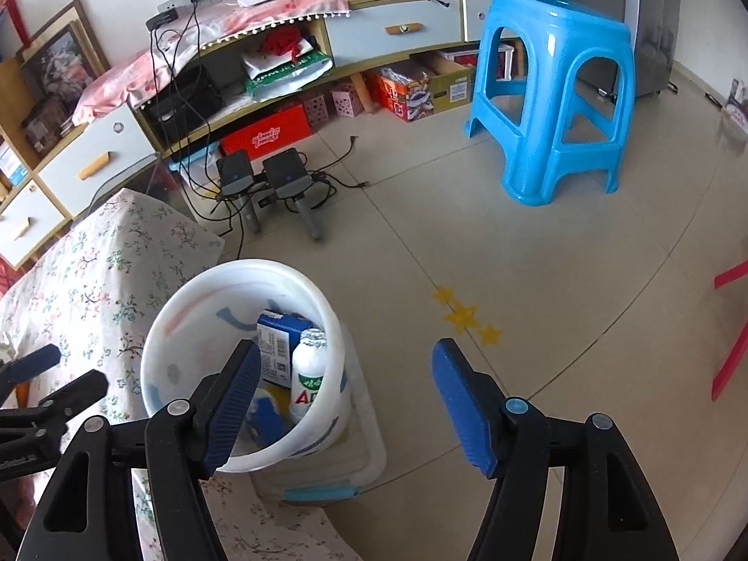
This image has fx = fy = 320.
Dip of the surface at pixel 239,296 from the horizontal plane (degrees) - 87 deg
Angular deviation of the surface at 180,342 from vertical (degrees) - 6 deg
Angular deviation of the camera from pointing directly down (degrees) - 32 deg
